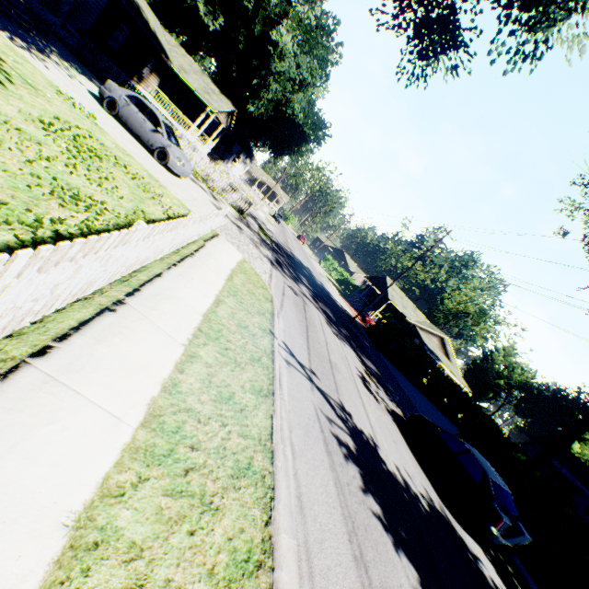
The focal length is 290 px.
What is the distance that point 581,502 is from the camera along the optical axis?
976 inches

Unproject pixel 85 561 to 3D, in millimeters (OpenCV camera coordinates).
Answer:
(-1423, 1817, 2002)

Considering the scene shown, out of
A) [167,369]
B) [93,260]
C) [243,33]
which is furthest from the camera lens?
[243,33]

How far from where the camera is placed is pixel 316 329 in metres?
13.2

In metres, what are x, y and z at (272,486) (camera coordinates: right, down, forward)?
(-0.28, 2.53, 3.88)

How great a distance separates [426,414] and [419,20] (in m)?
22.6

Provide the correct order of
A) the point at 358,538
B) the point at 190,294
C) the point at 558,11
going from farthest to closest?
the point at 558,11 → the point at 190,294 → the point at 358,538

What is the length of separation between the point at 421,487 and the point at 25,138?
1280 centimetres

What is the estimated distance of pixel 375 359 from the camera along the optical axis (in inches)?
802

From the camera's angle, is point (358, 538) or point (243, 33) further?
point (243, 33)

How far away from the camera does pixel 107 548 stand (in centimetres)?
214

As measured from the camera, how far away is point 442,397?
103 ft

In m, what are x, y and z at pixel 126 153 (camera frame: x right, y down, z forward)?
(-6.22, -5.23, 10.90)

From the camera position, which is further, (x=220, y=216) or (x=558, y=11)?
(x=558, y=11)

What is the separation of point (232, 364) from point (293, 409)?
1751 millimetres

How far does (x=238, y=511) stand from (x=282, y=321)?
23.5 ft

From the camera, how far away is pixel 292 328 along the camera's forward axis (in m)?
10.6

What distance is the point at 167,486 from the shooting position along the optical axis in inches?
111

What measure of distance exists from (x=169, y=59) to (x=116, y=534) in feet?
109

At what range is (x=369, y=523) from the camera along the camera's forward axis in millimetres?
5160

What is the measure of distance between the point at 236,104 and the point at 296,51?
37.7 feet

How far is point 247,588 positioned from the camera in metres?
2.68

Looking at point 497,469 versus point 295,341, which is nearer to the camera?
point 295,341
